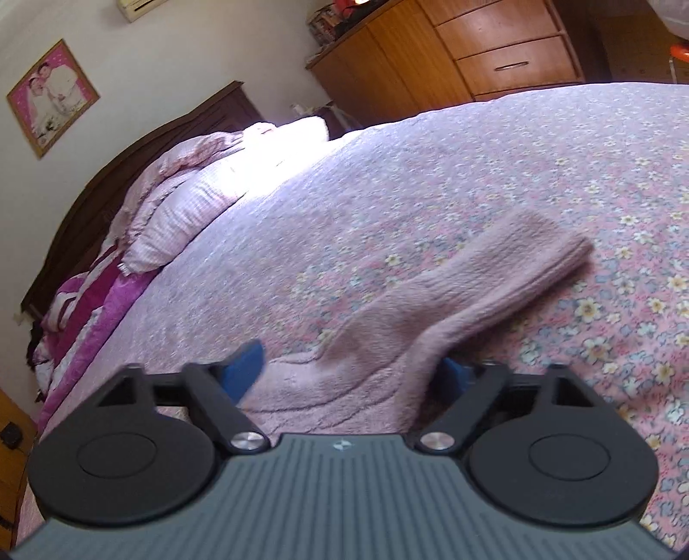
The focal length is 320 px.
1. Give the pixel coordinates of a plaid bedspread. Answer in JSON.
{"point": null}
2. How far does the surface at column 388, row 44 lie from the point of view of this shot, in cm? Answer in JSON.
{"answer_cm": 133.3}
